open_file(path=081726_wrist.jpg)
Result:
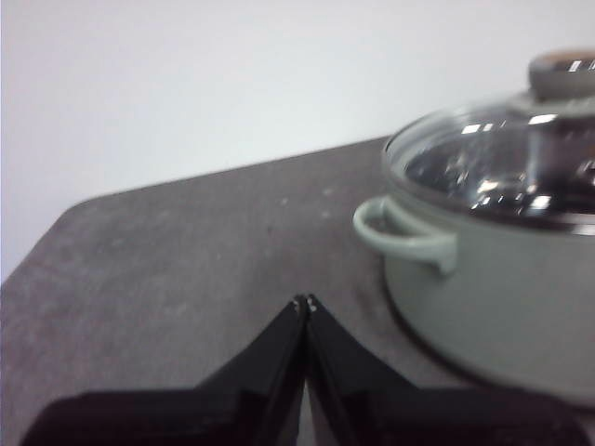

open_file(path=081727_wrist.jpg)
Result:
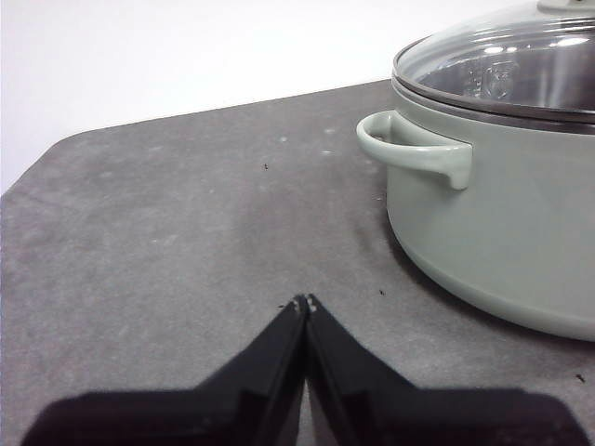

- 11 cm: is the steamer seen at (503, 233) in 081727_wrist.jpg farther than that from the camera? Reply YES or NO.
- YES
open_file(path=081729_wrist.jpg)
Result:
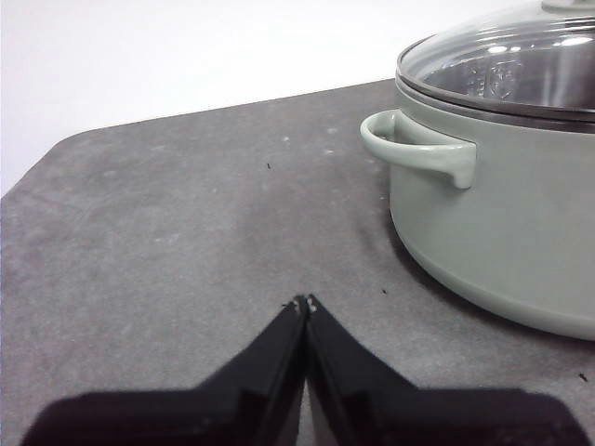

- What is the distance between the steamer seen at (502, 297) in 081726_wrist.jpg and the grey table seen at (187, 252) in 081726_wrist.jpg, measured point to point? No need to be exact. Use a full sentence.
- The distance from the steamer seen at (502, 297) in 081726_wrist.jpg to the grey table seen at (187, 252) in 081726_wrist.jpg is 40 cm.
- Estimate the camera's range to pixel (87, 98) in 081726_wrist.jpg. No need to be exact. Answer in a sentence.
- The distance from the camera to pixel (87, 98) in 081726_wrist.jpg comes out to 71 cm.
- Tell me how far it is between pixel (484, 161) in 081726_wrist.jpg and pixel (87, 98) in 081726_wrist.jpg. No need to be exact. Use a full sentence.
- The estimated distance from pixel (87, 98) in 081726_wrist.jpg to pixel (484, 161) in 081726_wrist.jpg is 64 cm.
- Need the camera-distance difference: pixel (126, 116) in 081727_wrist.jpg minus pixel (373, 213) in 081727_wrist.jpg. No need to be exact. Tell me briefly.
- Depth-wise, pixel (126, 116) in 081727_wrist.jpg exceeds pixel (373, 213) in 081727_wrist.jpg by 35 cm.
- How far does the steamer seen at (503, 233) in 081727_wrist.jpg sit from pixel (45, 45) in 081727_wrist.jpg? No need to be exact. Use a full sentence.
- In the real scene, pixel (45, 45) in 081727_wrist.jpg and the steamer seen at (503, 233) in 081727_wrist.jpg are separated by 74 cm, point to point.
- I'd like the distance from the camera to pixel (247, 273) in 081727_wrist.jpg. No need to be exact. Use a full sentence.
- The distance between the lens and pixel (247, 273) in 081727_wrist.jpg is 34 cm.
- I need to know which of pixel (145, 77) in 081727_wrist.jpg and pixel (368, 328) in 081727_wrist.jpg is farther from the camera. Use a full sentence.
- Of pixel (145, 77) in 081727_wrist.jpg and pixel (368, 328) in 081727_wrist.jpg, the one with the larger depth is pixel (145, 77) in 081727_wrist.jpg.
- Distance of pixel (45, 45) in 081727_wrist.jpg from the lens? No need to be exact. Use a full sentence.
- The distance from the camera to pixel (45, 45) in 081727_wrist.jpg is 67 cm.
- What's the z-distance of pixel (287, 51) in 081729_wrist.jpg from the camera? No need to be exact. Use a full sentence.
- Seen from the camera, pixel (287, 51) in 081729_wrist.jpg lies at a depth of 73 cm.
